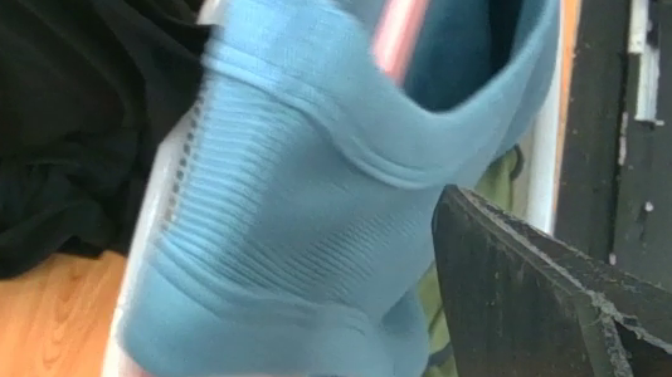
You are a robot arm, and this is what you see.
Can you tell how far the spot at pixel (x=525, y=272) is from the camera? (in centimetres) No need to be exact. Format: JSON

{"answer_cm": 11}

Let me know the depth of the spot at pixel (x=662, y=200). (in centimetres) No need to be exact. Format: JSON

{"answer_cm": 59}

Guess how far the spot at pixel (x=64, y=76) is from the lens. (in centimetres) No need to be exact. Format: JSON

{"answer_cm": 51}

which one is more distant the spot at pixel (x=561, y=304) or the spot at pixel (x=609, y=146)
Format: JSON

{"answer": "spot at pixel (x=609, y=146)"}

